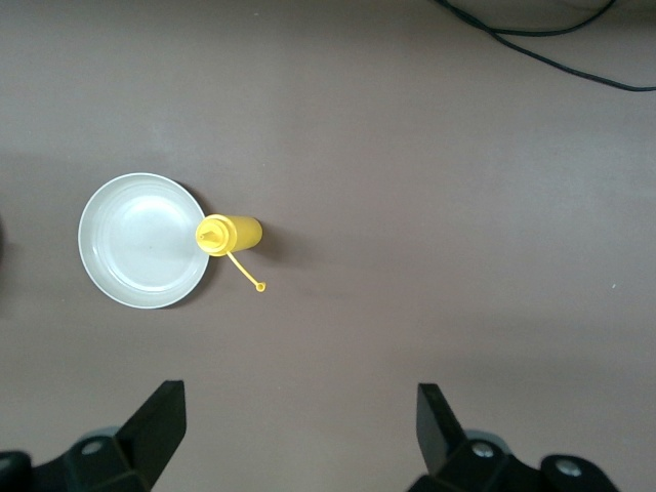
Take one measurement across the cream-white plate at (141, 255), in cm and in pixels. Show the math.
Actual size ≈ 19.7 cm
Opposite edges: (134, 173), (150, 307)
Apparent size = sqrt((150 - 134)^2 + (307 - 173)^2) = 135 px
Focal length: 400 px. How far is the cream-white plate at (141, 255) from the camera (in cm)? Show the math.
Distance from the camera = focal length * actual size / apparent size = 400 * 19.7 / 135 = 58.4 cm
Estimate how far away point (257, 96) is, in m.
0.570
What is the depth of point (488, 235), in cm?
56.9
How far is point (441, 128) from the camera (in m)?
0.559
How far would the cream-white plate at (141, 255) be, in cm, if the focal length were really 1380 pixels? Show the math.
Distance from the camera = focal length * actual size / apparent size = 1380 * 19.7 / 135 = 201.4 cm
